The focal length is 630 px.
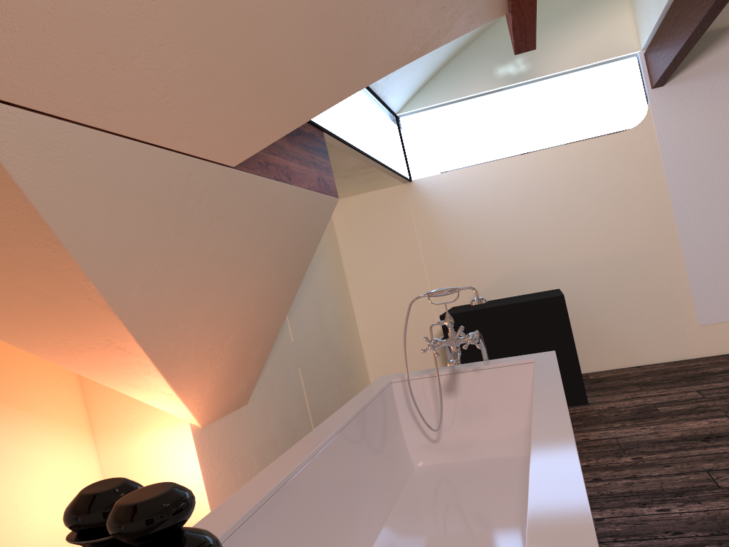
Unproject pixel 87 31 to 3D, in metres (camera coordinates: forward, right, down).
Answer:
(1.22, -0.54, -0.52)

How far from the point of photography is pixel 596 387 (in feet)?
15.7

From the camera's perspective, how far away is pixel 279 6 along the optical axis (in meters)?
1.58

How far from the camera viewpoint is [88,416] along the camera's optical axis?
3.11 metres

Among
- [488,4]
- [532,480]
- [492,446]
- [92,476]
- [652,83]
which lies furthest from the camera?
[652,83]

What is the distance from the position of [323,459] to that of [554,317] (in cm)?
288

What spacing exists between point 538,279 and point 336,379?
193 centimetres

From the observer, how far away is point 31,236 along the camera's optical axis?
1502 mm

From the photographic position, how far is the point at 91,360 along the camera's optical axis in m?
2.22

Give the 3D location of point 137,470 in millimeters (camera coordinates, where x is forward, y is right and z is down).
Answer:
(3074, -1108, 836)

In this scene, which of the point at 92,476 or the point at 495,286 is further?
the point at 495,286

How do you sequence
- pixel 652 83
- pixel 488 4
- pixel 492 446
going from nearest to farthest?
pixel 488 4
pixel 492 446
pixel 652 83

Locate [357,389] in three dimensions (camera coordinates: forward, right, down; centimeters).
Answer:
(548, -6, 79)

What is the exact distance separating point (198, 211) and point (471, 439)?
4.78 ft

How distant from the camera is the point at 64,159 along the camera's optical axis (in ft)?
4.65

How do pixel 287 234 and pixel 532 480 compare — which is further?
pixel 287 234

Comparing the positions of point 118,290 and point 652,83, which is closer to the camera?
point 118,290

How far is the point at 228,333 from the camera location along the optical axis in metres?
2.79

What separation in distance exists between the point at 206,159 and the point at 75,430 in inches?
68.3

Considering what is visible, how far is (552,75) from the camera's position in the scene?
531cm

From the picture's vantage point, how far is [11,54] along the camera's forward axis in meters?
1.14

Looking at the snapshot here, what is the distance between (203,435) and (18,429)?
79cm

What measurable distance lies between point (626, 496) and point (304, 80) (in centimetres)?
214
